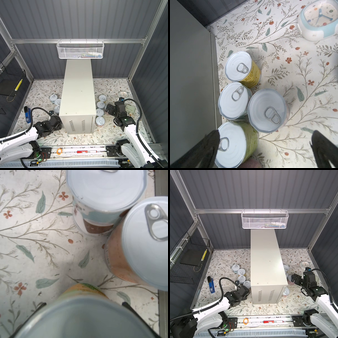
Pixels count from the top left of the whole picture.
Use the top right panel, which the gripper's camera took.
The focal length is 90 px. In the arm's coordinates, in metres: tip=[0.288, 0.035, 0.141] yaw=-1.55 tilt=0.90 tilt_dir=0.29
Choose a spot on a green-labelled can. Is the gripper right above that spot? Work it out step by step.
Green-labelled can: at (232, 143)
Going straight down, the gripper lands at: (278, 130)
Offset right in the picture ≈ -0.089 m
Offset up in the picture ≈ -0.023 m
Picture right, in the arm's axes = (cos(yaw), sin(yaw)) = (cos(-1.55), sin(-1.55)) = (0.021, -1.000)
Picture up, in the arm's axes = (-sin(yaw), cos(yaw)) = (1.000, 0.021)
Move = offset right * picture right + offset up * picture up = -0.089 * (0.021, -1.000) + (-0.023) * (1.000, 0.021) = (-0.025, 0.089) m
Target = tip + move = (0.288, 0.035) + (-0.025, 0.089) = (0.263, 0.124) m
Distance to move = sqrt((-0.025)^2 + 0.089^2) = 0.092 m
Lined up (within 0.02 m)? 0.092 >= 0.02, so no
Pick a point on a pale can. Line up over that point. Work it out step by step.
Pale can: at (234, 100)
Going straight down, the gripper lands at: (278, 130)
Offset right in the picture ≈ -0.092 m
Offset up in the picture ≈ 0.053 m
Picture right, in the arm's axes = (cos(yaw), sin(yaw)) = (cos(-1.55), sin(-1.55)) = (0.021, -1.000)
Picture up, in the arm's axes = (-sin(yaw), cos(yaw)) = (1.000, 0.021)
Move = offset right * picture right + offset up * picture up = -0.092 * (0.021, -1.000) + 0.053 * (1.000, 0.021) = (0.051, 0.093) m
Target = tip + move = (0.288, 0.035) + (0.051, 0.093) = (0.339, 0.128) m
Distance to move = sqrt(0.051^2 + 0.093^2) = 0.106 m
Lined up already (within 0.02 m)? 0.106 >= 0.02, so no
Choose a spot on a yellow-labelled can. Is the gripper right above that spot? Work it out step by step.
Yellow-labelled can: at (239, 66)
Going straight down, the gripper lands at: (278, 130)
Offset right in the picture ≈ -0.086 m
Offset up in the picture ≈ 0.130 m
Picture right, in the arm's axes = (cos(yaw), sin(yaw)) = (cos(-1.55), sin(-1.55)) = (0.021, -1.000)
Picture up, in the arm's axes = (-sin(yaw), cos(yaw)) = (1.000, 0.021)
Move = offset right * picture right + offset up * picture up = -0.086 * (0.021, -1.000) + 0.130 * (1.000, 0.021) = (0.128, 0.089) m
Target = tip + move = (0.288, 0.035) + (0.128, 0.089) = (0.416, 0.124) m
Distance to move = sqrt(0.128^2 + 0.089^2) = 0.156 m
Lined up (within 0.02 m)? 0.156 >= 0.02, so no
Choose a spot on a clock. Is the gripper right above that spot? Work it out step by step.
Clock: at (322, 19)
Going straight down, the gripper lands at: (278, 130)
Offset right in the picture ≈ 0.118 m
Offset up in the picture ≈ 0.230 m
Picture right, in the arm's axes = (cos(yaw), sin(yaw)) = (cos(-1.55), sin(-1.55)) = (0.021, -1.000)
Picture up, in the arm's axes = (-sin(yaw), cos(yaw)) = (1.000, 0.021)
Move = offset right * picture right + offset up * picture up = 0.118 * (0.021, -1.000) + 0.230 * (1.000, 0.021) = (0.232, -0.113) m
Target = tip + move = (0.288, 0.035) + (0.232, -0.113) = (0.520, -0.078) m
Distance to move = sqrt(0.232^2 + (-0.113)^2) = 0.258 m
Lined up (within 0.02 m)? 0.258 >= 0.02, so no
